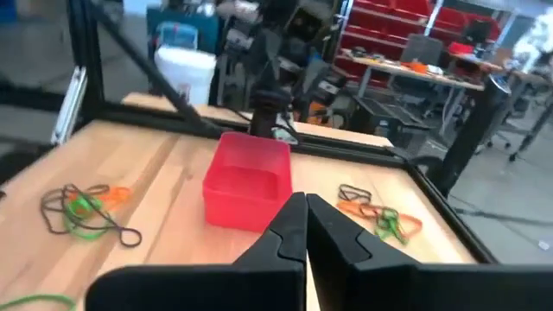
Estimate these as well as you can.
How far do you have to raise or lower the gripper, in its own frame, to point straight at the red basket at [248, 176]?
Down by 16.5 centimeters.
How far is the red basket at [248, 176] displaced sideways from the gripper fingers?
Left by 6.9 centimeters.
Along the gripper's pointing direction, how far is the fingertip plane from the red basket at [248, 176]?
39.0 centimeters.
